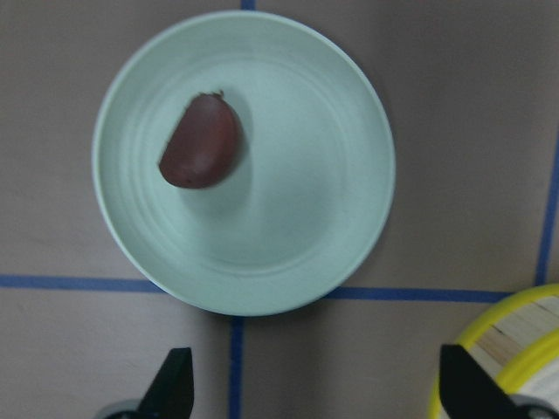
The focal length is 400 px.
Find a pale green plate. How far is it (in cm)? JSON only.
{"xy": [258, 243], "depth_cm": 30.1}
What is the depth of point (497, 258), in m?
0.321
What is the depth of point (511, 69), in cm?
29.6
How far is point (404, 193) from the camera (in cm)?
30.6
